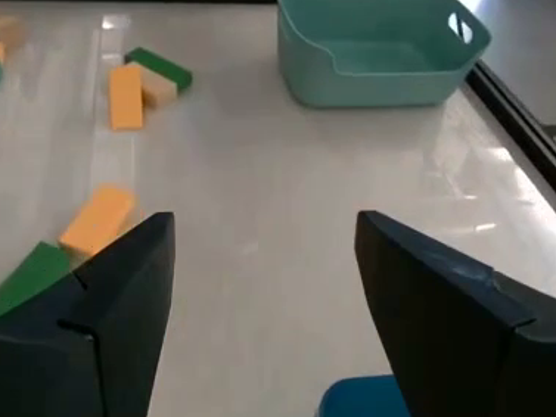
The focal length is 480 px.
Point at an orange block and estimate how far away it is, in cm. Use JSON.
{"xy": [95, 227], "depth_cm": 34.3}
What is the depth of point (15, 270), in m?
0.31
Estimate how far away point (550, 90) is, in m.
2.08
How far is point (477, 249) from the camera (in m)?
0.37
